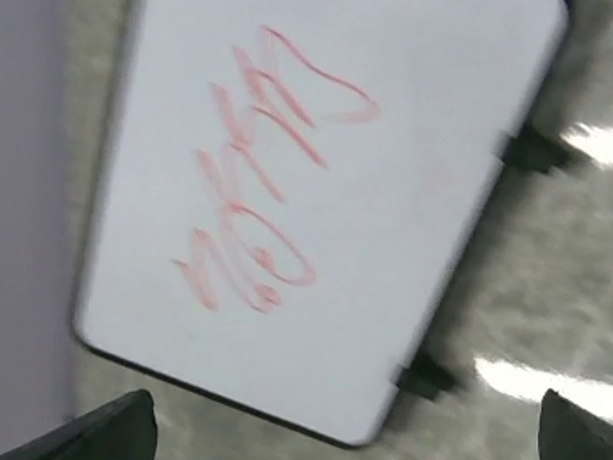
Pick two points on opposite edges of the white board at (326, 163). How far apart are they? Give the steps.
Actual size ≈ 20.3 cm
Edges: (120, 83), (474, 221)
Apparent size = √((474 − 120)² + (221 − 83)²) = 380 px
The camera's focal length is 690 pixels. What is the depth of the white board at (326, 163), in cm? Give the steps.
Depth = focal length × actual size / apparent size = 690 × 20.3 / 380 = 36.9 cm
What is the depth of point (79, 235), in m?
0.780
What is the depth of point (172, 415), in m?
0.668
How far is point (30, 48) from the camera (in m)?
0.749
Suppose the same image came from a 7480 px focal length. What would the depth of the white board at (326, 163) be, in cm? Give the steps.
Depth = focal length × actual size / apparent size = 7480 × 20.3 / 380 = 399.6 cm
